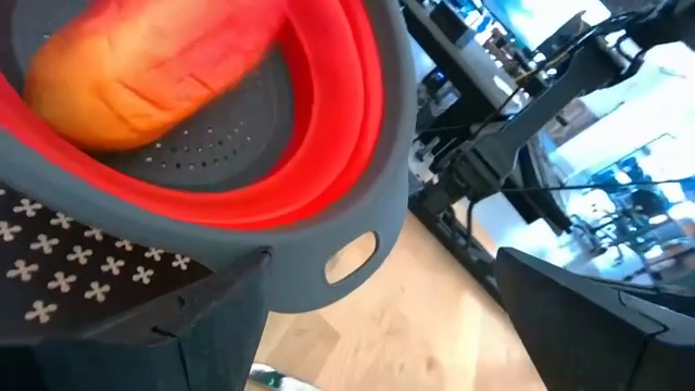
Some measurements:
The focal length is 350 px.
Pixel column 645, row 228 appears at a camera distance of 462.0 cm.
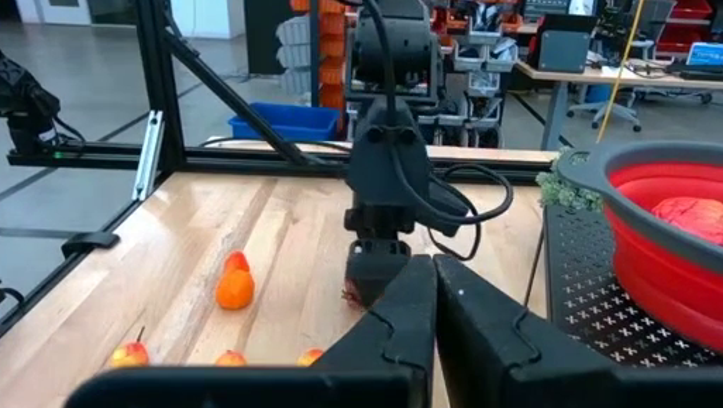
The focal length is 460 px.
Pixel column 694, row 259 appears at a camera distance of 21.7 cm.
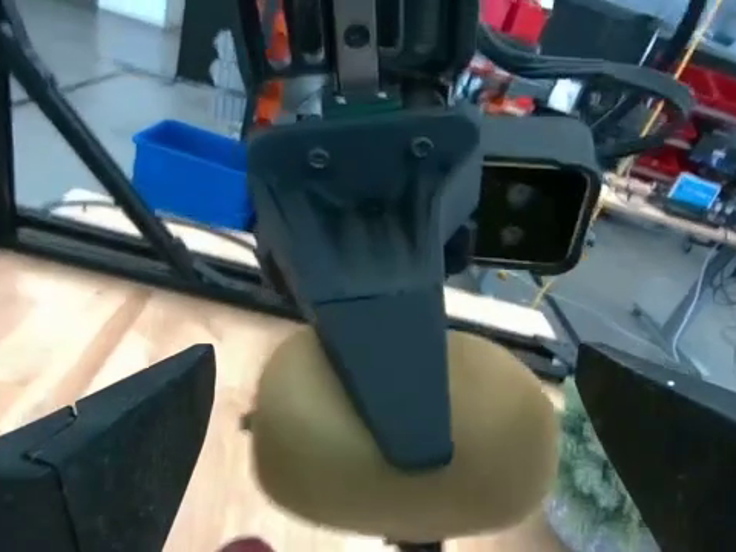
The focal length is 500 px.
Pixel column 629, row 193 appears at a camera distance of 234.8 cm.
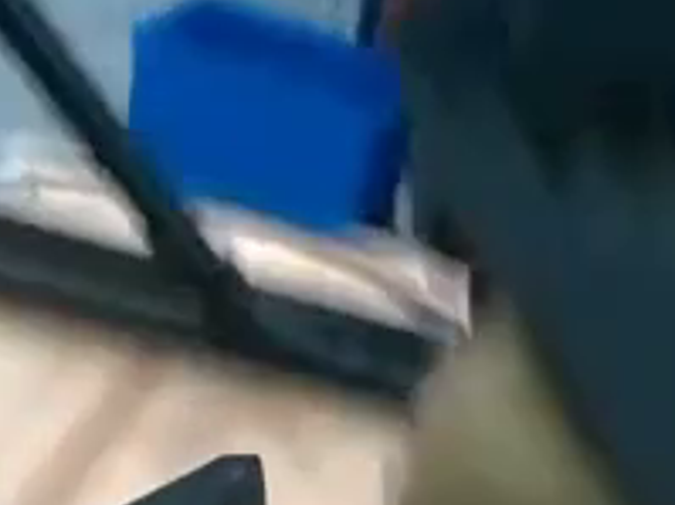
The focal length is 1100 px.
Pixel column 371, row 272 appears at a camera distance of 71.3 cm.
